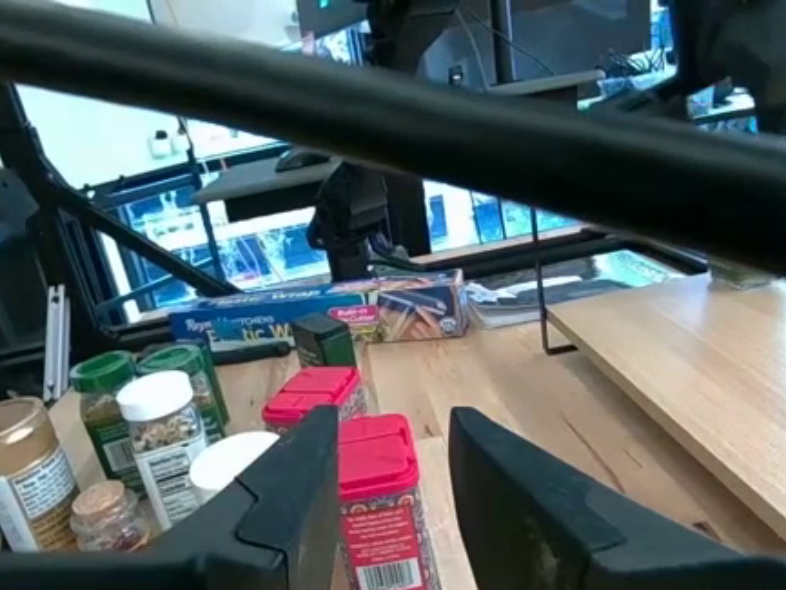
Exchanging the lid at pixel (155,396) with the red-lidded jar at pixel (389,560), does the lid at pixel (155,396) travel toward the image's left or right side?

right

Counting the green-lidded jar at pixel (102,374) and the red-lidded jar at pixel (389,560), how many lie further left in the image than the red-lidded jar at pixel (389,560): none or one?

one

